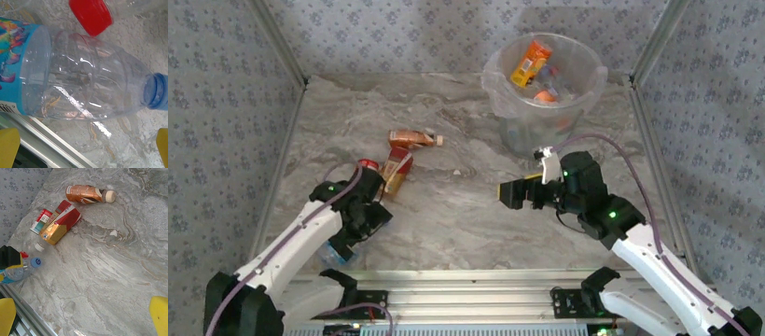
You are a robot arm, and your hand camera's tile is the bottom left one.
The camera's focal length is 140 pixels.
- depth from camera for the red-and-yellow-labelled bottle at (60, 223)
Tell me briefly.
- The red-and-yellow-labelled bottle at (60, 223) sits 41.3 cm from the camera.
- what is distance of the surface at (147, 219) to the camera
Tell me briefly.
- From where the picture was taken, the surface at (147, 219) is about 32.7 cm away.
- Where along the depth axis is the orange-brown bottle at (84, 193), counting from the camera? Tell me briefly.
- The depth of the orange-brown bottle at (84, 193) is 41.7 cm.
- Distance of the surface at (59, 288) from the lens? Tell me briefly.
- The surface at (59, 288) appears at a camera distance of 38.0 cm.
